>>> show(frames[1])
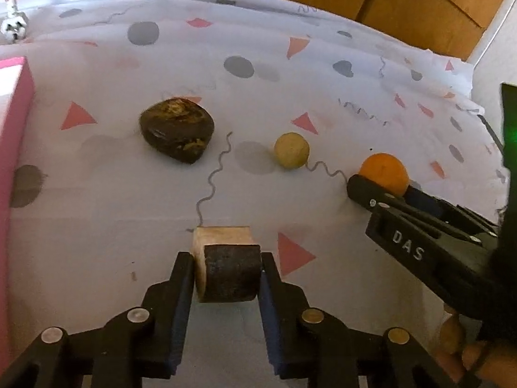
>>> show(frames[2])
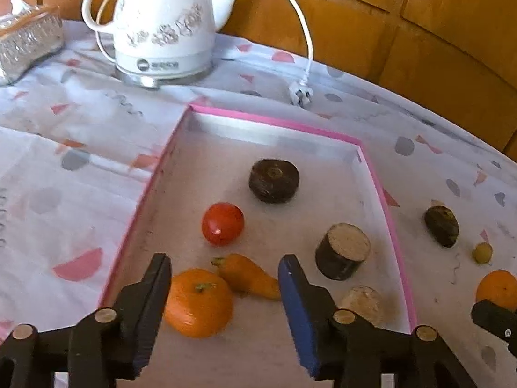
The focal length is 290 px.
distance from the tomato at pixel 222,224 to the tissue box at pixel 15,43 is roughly 44 centimetres
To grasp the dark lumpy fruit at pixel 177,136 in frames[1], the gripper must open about 5 centimetres.
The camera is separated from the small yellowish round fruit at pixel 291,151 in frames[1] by 18 centimetres.
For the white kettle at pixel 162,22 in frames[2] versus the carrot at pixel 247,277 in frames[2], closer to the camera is the carrot.
